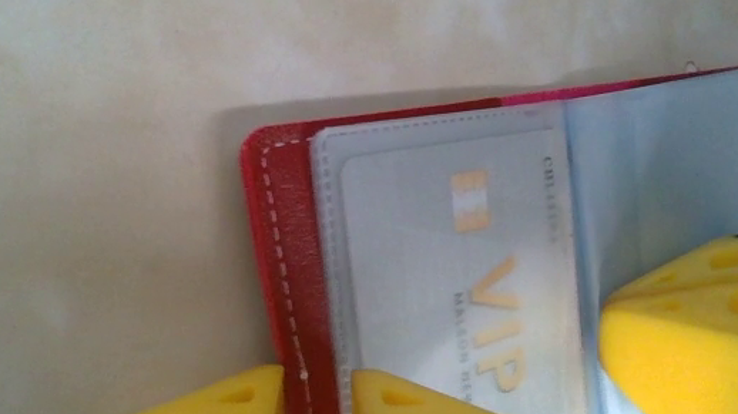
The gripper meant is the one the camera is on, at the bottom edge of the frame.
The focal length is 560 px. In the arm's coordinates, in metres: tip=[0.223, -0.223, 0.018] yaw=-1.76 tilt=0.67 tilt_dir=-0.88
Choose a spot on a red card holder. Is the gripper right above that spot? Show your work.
Red card holder: at (274, 151)
Going straight down, the gripper lands at: (318, 396)
Gap right in the image ≈ -0.010 m
Gap up in the image ≈ 0.041 m
Image right, in the arm's axes = (cos(yaw), sin(yaw)) = (cos(-1.76), sin(-1.76)) = (-0.188, -0.982)
Image up, in the arm's axes = (-sin(yaw), cos(yaw)) = (0.982, -0.188)
Move = gap right × image right + gap up × image up = -0.010 × (-0.188, -0.982) + 0.041 × (0.982, -0.188) = (0.042, 0.002) m
New position = tip + move = (0.223, -0.223) + (0.042, 0.002) = (0.265, -0.221) m
Distance to move = √(0.042² + 0.002²) = 0.042 m
Lined up (within 0.02 m)? 0.042 ≥ 0.02, so no
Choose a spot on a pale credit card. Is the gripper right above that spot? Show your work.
Pale credit card: at (460, 226)
Going straight down, the gripper lands at: (318, 396)
Gap right in the image ≈ 0.027 m
Gap up in the image ≈ 0.029 m
Image right, in the arm's axes = (cos(yaw), sin(yaw)) = (cos(-1.76), sin(-1.76)) = (-0.188, -0.982)
Image up, in the arm's axes = (-sin(yaw), cos(yaw)) = (0.982, -0.188)
Move = gap right × image right + gap up × image up = 0.027 × (-0.188, -0.982) + 0.029 × (0.982, -0.188) = (0.023, -0.032) m
New position = tip + move = (0.223, -0.223) + (0.023, -0.032) = (0.246, -0.255) m
Distance to move = √(0.023² + (-0.032)²) = 0.039 m
Lined up (within 0.02 m)? 0.039 ≥ 0.02, so no
